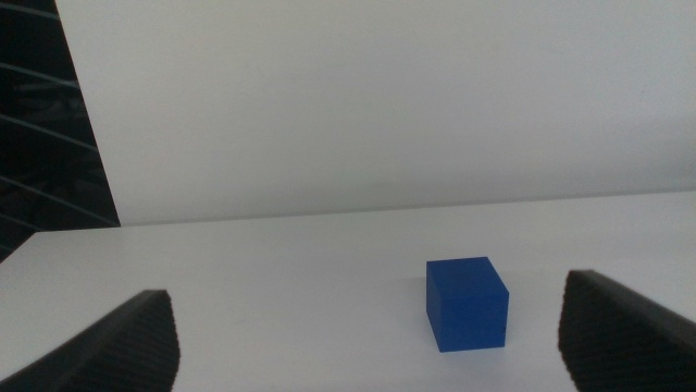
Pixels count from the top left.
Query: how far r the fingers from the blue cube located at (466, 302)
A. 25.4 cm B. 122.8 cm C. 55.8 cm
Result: A
